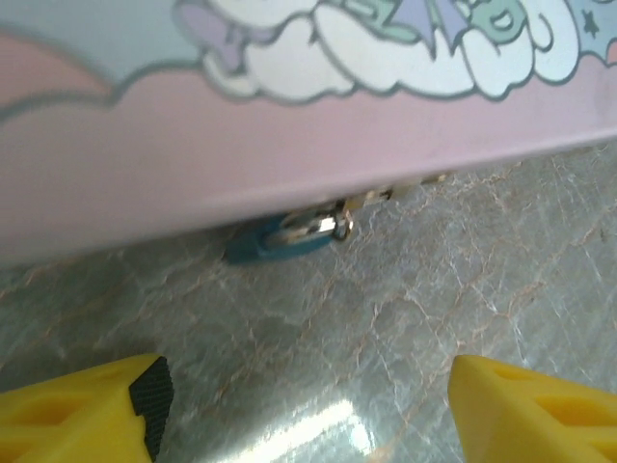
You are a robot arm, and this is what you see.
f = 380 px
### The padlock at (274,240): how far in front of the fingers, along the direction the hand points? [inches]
The padlock at (274,240) lies ahead of the gripper tips, along the gripper axis, by 0.2 inches.

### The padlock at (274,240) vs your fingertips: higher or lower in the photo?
The padlock at (274,240) is higher in the photo.

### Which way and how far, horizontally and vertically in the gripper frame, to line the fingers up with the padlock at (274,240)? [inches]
Aligning the claw with the padlock at (274,240) in gripper coordinates takes 0.3 inches left and 1.3 inches up.

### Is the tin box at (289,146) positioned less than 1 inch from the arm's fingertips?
nope

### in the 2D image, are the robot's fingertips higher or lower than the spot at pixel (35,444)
The robot's fingertips are higher in the 2D image.

